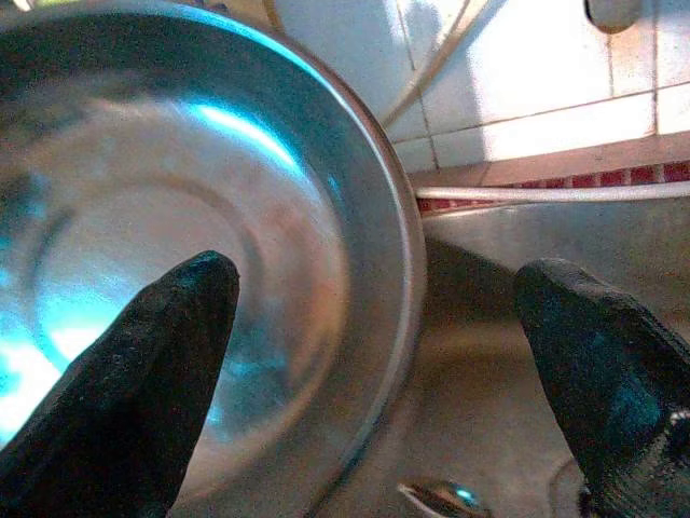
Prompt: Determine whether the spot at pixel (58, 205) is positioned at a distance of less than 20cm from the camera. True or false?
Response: true

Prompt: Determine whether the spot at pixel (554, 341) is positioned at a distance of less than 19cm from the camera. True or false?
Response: true

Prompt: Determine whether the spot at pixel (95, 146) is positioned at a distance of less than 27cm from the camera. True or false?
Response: true

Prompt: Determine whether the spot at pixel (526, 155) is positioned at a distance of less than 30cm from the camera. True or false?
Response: false

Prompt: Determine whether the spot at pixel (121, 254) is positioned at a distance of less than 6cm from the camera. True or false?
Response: false

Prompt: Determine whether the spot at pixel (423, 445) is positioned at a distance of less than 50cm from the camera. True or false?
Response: true

